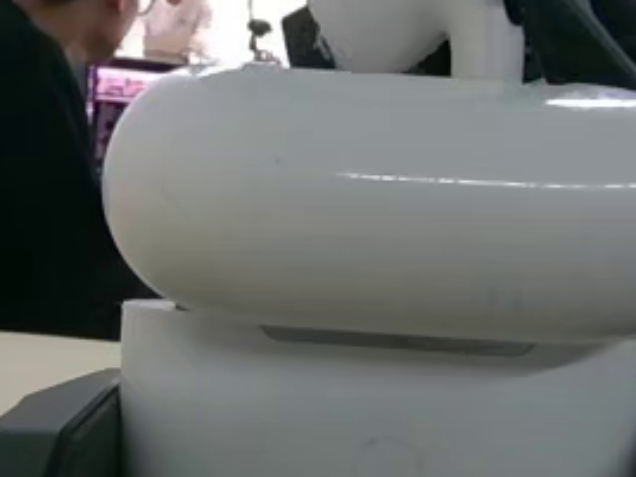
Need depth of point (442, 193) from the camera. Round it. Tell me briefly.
From the lens, point (442, 193) is about 8 centimetres away.
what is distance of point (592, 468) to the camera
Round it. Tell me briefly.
The range from the camera to point (592, 468) is 9 centimetres.
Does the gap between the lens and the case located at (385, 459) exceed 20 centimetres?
No.
